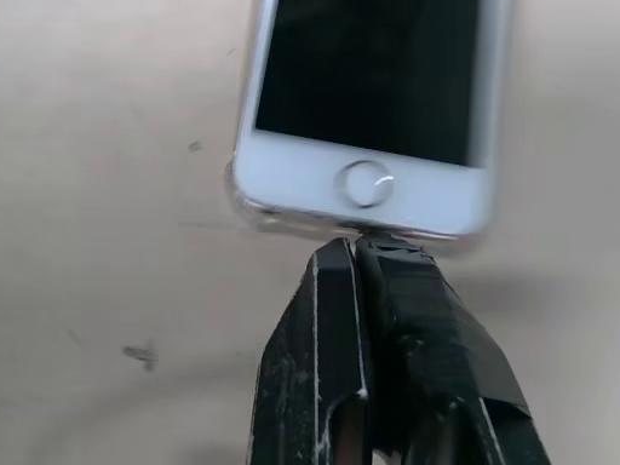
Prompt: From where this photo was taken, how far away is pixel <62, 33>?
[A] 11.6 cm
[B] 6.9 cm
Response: A

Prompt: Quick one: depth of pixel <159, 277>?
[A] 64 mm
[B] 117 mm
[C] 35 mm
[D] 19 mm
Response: B

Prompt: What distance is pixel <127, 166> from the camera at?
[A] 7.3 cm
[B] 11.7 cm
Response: B

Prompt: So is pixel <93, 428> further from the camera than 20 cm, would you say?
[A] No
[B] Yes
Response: A

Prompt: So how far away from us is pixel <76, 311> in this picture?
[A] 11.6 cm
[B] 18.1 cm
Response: A

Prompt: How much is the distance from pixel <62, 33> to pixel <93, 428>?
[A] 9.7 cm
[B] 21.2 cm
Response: A

